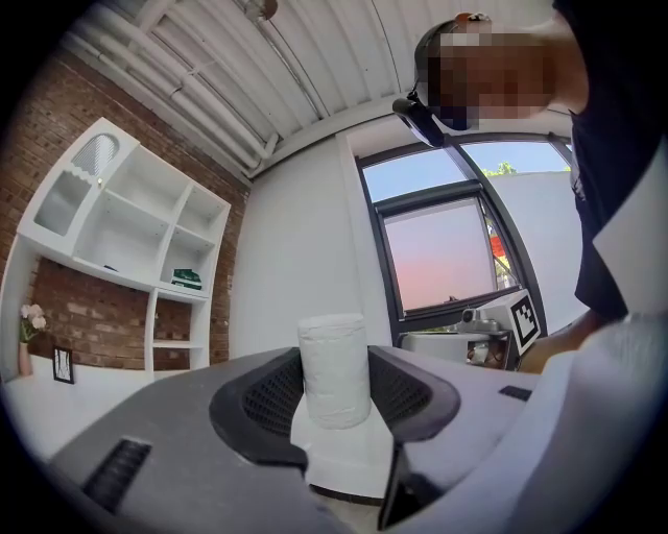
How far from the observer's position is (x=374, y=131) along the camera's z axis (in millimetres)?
1222

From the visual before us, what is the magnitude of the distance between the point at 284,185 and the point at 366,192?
0.786 metres

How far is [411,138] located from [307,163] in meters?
1.104

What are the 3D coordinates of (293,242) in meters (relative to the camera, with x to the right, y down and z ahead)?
(-0.292, -0.170, 1.068)

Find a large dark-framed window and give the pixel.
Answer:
(444, 245)

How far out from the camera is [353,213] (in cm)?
93.2

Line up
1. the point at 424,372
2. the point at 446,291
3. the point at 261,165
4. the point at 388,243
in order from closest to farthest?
the point at 424,372 < the point at 446,291 < the point at 388,243 < the point at 261,165

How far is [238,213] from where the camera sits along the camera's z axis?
1.465m

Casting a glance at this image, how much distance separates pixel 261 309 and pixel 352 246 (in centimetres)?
74.1

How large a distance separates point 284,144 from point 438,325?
2.161 m

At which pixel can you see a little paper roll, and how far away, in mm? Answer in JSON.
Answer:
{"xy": [335, 368], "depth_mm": 82}

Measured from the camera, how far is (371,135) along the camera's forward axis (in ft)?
4.107

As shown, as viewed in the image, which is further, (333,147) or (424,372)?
(333,147)

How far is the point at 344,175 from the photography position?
1.078 meters

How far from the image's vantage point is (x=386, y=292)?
95.3 centimetres

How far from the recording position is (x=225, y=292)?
3.842ft

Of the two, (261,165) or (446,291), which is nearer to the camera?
(446,291)

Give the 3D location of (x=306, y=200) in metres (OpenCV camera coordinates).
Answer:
(-0.229, -0.515, 1.159)

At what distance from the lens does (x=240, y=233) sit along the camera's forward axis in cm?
143.9
